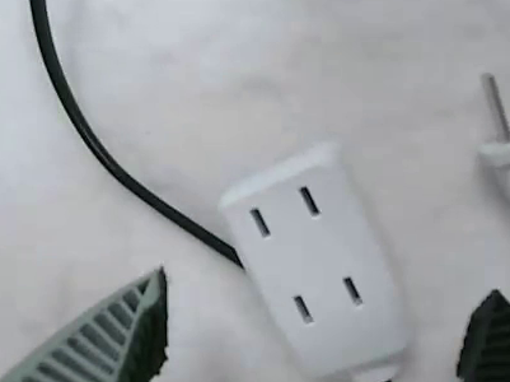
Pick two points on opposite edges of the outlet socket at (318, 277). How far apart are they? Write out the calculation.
Physical size ≈ 2.9 cm
Edge pixels: (265, 300), (381, 251)
Apparent size = √((381 − 265)² + (300 − 251)²) = 126 px
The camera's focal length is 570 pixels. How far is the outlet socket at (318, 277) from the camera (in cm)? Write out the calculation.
Distance = focal length × physical size ÷ apparent size = 570 × 2.9 ÷ 126 = 13.1 cm
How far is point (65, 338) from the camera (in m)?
0.10
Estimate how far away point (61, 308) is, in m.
0.17
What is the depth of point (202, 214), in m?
0.15
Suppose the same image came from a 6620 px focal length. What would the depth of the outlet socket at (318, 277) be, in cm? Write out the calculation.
Distance = focal length × physical size ÷ apparent size = 6620 × 2.9 ÷ 126 = 152.4 cm
